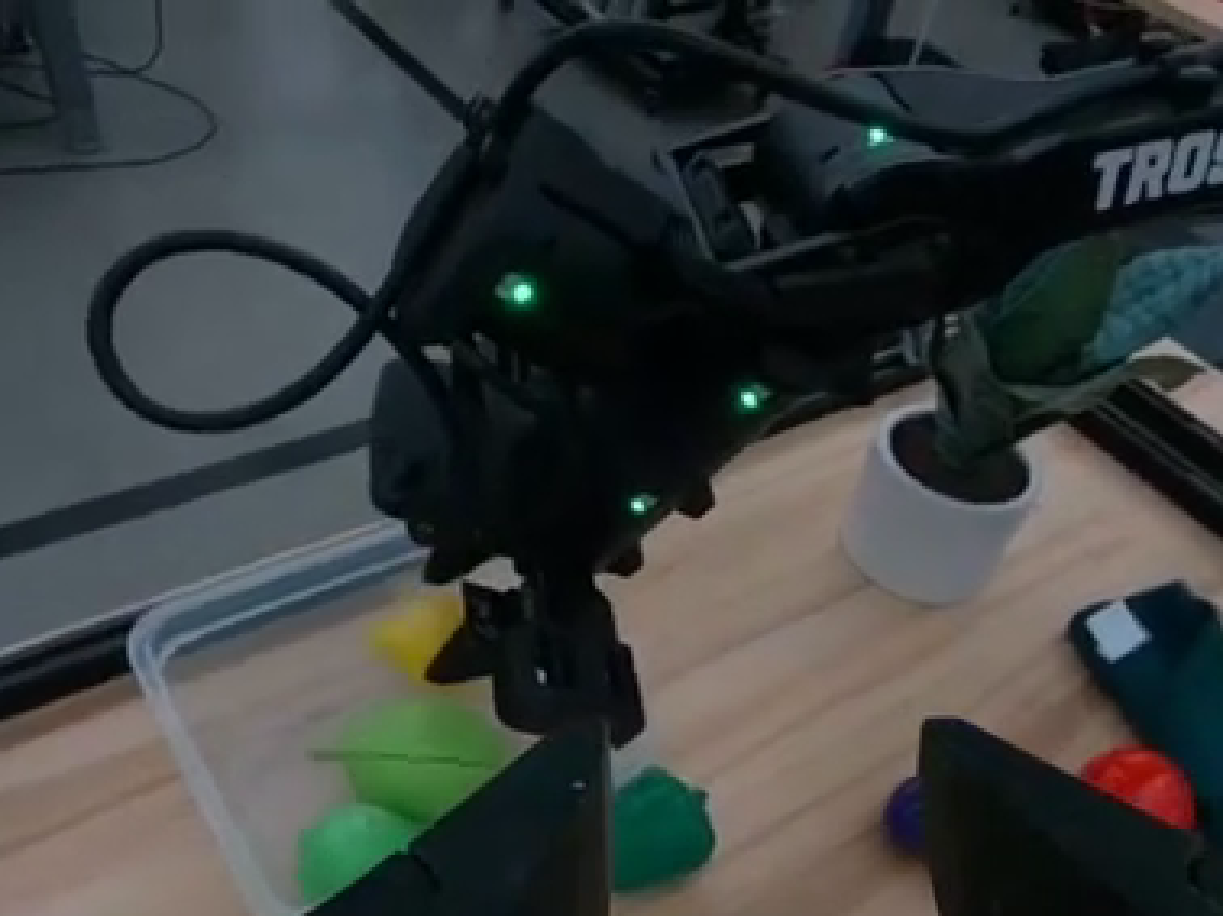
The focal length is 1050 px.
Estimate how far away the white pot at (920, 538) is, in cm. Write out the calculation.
Actual span: about 9.1 cm
Edge pixels: (862, 473), (1004, 550)
Span in the image = sqrt((1004 - 862)^2 + (550 - 473)^2) = 162 px
Depth = focal length * actual span / span in the image = 1050 * 9.1 / 162 = 59.0 cm
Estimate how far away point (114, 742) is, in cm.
46.6
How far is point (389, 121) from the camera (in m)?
2.868
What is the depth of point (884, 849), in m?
0.494
